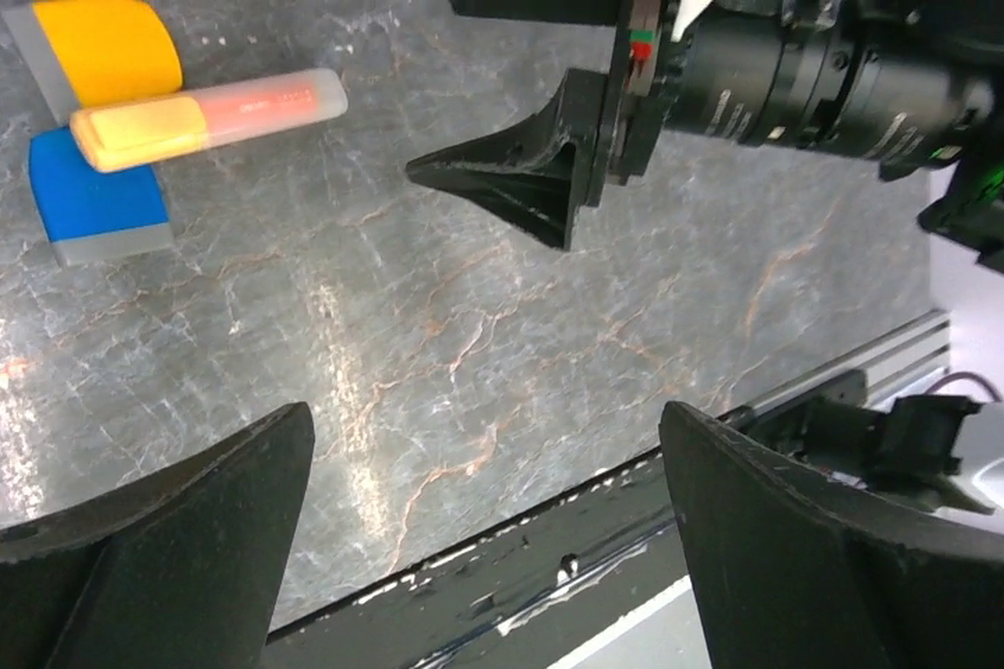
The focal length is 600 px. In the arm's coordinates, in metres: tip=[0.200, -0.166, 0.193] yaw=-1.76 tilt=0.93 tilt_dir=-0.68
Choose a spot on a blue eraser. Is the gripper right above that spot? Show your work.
Blue eraser: pixel (103, 212)
Going straight down, the gripper lands at: (295, 345)
Offset right in the picture ≈ -0.079 m
Offset up in the picture ≈ 0.061 m
Picture right, in the arm's axes = (cos(yaw), sin(yaw)) = (cos(-1.76), sin(-1.76)) = (-0.188, -0.982)
Picture up, in the arm's axes = (-sin(yaw), cos(yaw)) = (0.982, -0.188)
Move = offset right × picture right + offset up × picture up = -0.079 × (-0.188, -0.982) + 0.061 × (0.982, -0.188) = (0.075, 0.066) m
Target = tip + move = (0.200, -0.166) + (0.075, 0.066) = (0.275, -0.100) m
Length of the move = √(0.075² + 0.066²) = 0.100 m
Lined up (within 0.02 m)? 0.100 ≥ 0.02, so no
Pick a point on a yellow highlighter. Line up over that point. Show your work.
Yellow highlighter: pixel (133, 133)
Going straight down, the gripper lands at: (295, 345)
Offset right in the picture ≈ -0.068 m
Offset up in the picture ≈ 0.090 m
Picture right, in the arm's axes = (cos(yaw), sin(yaw)) = (cos(-1.76), sin(-1.76)) = (-0.188, -0.982)
Picture up, in the arm's axes = (-sin(yaw), cos(yaw)) = (0.982, -0.188)
Move = offset right × picture right + offset up × picture up = -0.068 × (-0.188, -0.982) + 0.090 × (0.982, -0.188) = (0.101, 0.050) m
Target = tip + move = (0.200, -0.166) + (0.101, 0.050) = (0.301, -0.116) m
Length of the move = √(0.101² + 0.050²) = 0.113 m
Lined up before moving (within 0.02 m)? 0.113 ≥ 0.02, so no
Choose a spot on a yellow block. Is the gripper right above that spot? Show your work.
Yellow block: pixel (112, 45)
Going straight down, the gripper lands at: (295, 345)
Offset right in the picture ≈ -0.073 m
Offset up in the picture ≈ 0.126 m
Picture right, in the arm's axes = (cos(yaw), sin(yaw)) = (cos(-1.76), sin(-1.76)) = (-0.188, -0.982)
Picture up, in the arm's axes = (-sin(yaw), cos(yaw)) = (0.982, -0.188)
Move = offset right × picture right + offset up × picture up = -0.073 × (-0.188, -0.982) + 0.126 × (0.982, -0.188) = (0.137, 0.048) m
Target = tip + move = (0.200, -0.166) + (0.137, 0.048) = (0.337, -0.118) m
Length of the move = √(0.137² + 0.048²) = 0.145 m
Lined up (within 0.02 m)? 0.145 ≥ 0.02, so no
